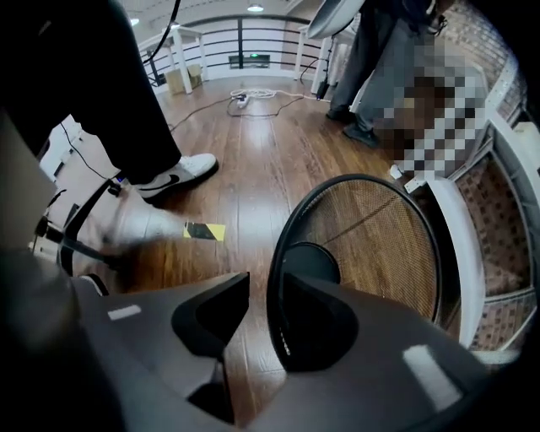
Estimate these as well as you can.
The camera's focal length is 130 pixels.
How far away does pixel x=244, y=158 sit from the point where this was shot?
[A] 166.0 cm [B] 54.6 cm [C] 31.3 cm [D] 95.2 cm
B
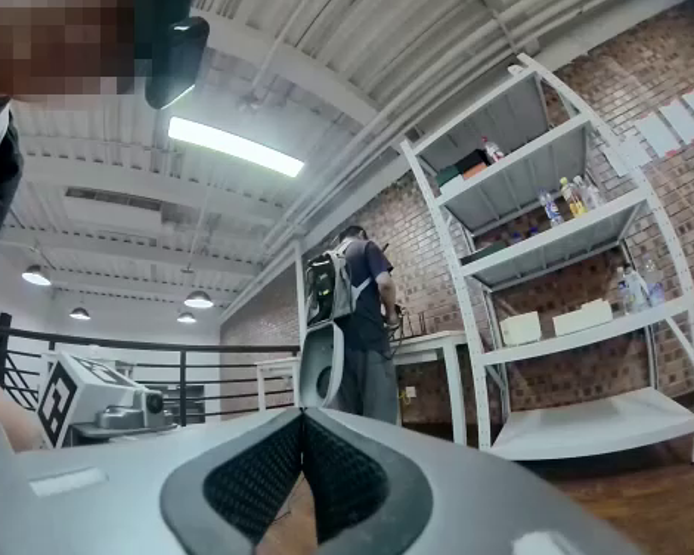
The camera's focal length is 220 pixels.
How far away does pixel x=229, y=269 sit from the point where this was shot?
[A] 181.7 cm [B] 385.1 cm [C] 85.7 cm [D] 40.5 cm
B
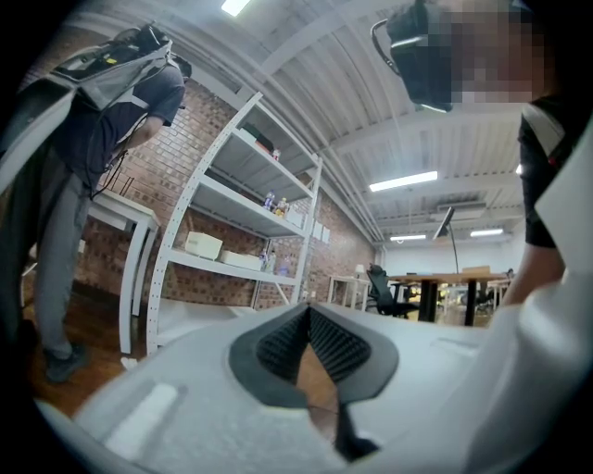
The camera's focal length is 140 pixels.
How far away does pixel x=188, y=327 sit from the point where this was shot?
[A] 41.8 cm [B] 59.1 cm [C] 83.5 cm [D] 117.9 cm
B
